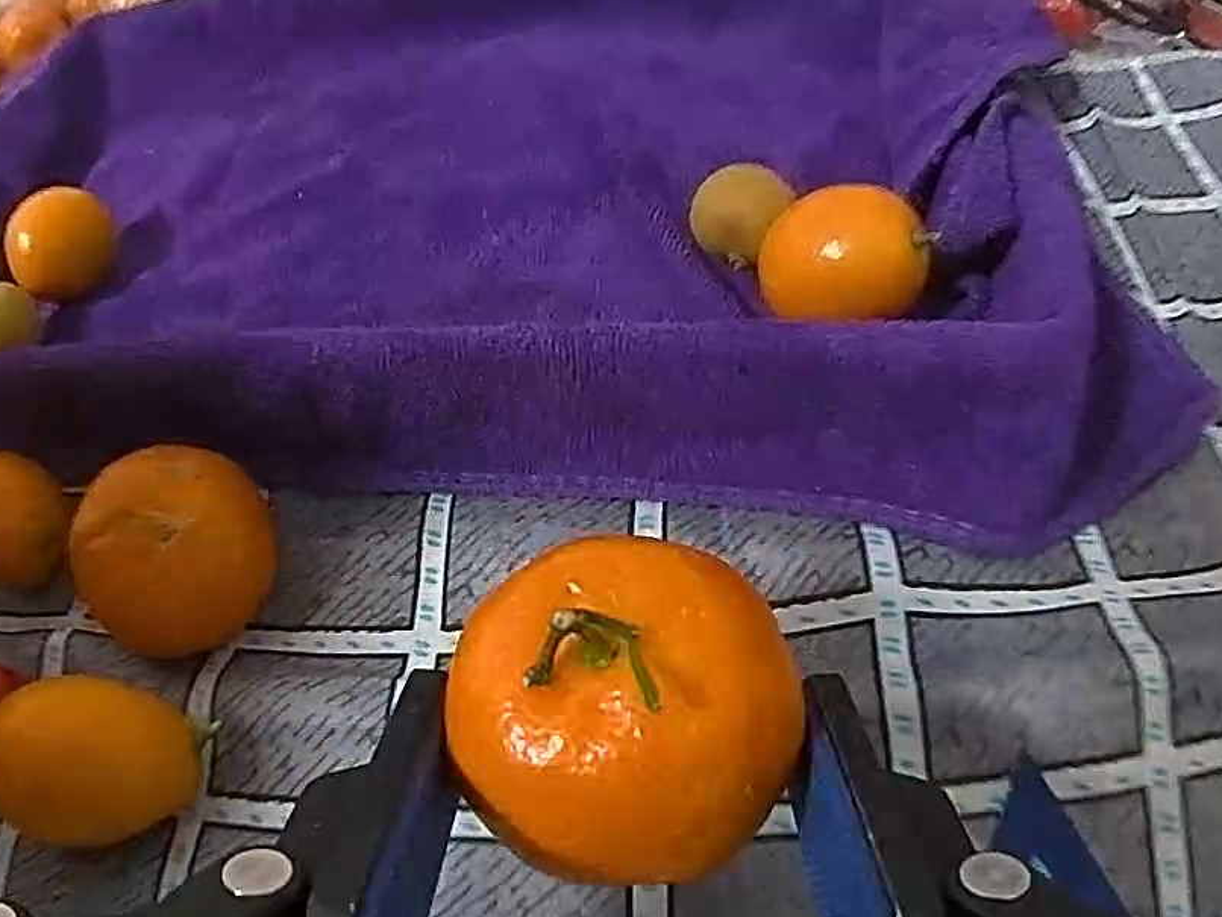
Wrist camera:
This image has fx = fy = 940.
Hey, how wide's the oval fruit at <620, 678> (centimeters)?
That'd be about 4.2 cm.
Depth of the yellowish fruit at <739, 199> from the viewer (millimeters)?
The yellowish fruit at <739, 199> sits about 201 mm away.
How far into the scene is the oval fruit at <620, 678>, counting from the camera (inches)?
4.0 in from the camera.
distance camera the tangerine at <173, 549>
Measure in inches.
That's 6.1 in.
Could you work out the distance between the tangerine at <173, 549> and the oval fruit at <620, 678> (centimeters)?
Approximately 9.7 cm.
